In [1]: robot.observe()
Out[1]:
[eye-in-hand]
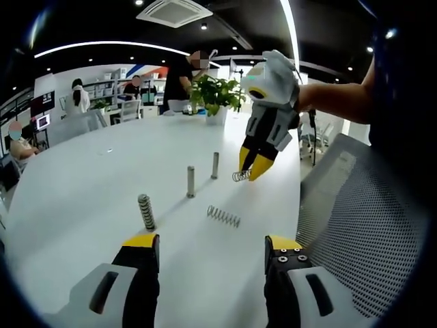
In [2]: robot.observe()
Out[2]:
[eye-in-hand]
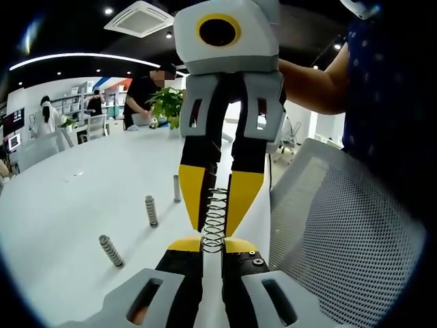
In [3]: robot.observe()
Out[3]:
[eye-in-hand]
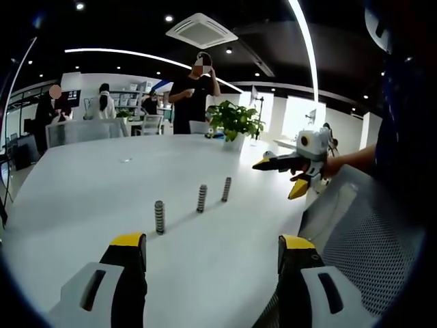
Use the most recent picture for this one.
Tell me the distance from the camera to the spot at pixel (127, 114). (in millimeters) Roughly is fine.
It's 2997 mm away.
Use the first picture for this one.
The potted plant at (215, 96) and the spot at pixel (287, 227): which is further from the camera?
That would be the potted plant at (215, 96).
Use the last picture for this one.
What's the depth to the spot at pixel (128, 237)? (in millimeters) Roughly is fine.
Its depth is about 84 mm.
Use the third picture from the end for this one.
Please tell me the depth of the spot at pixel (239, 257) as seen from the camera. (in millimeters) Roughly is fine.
Roughly 153 mm.
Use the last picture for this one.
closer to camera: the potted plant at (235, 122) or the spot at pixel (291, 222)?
The spot at pixel (291, 222).
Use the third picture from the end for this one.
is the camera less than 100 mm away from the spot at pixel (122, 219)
No
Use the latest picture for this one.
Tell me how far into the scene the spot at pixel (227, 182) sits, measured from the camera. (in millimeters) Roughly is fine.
Its depth is about 322 mm.
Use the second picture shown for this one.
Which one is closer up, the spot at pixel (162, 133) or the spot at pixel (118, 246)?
The spot at pixel (118, 246) is nearer the lens.
